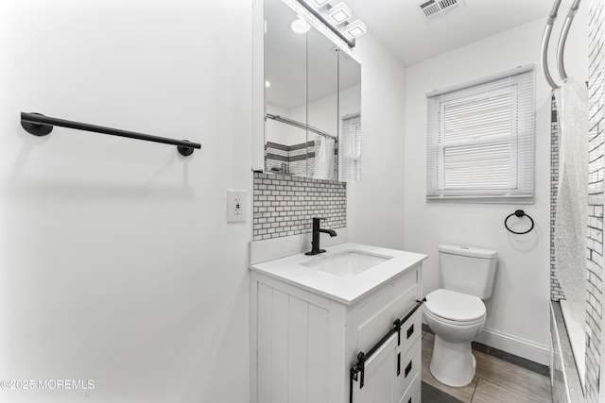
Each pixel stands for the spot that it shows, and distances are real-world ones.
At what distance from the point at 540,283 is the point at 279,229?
6.28 feet

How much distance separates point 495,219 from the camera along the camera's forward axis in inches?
76.5

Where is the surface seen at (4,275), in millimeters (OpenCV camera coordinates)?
(-718, 178, 604)

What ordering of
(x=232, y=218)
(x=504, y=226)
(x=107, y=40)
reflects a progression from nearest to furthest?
(x=107, y=40) → (x=232, y=218) → (x=504, y=226)

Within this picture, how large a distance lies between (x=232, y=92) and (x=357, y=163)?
0.96 meters

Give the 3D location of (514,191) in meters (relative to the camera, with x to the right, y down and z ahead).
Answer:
(1.58, -0.08, 1.86)

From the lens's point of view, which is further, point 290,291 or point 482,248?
point 482,248

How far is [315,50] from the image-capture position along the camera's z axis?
1.39 m

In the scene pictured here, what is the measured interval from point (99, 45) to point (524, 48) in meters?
2.55

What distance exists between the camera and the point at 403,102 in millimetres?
2352

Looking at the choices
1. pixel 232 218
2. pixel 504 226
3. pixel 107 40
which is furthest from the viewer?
pixel 504 226

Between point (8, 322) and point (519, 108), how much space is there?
2.81 meters

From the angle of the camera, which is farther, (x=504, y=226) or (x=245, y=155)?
(x=504, y=226)

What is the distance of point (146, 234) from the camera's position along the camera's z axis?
0.83 meters

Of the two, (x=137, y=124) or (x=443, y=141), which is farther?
(x=443, y=141)

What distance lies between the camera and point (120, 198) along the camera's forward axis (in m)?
0.78

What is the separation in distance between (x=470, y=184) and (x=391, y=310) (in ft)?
5.07

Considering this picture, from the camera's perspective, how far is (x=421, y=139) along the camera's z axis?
2.30 m

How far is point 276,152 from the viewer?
1.19m

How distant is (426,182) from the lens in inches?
88.7

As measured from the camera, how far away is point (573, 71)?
1.63 metres

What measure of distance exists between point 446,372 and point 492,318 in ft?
2.24

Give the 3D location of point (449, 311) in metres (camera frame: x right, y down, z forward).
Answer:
(0.93, 0.70, 1.59)
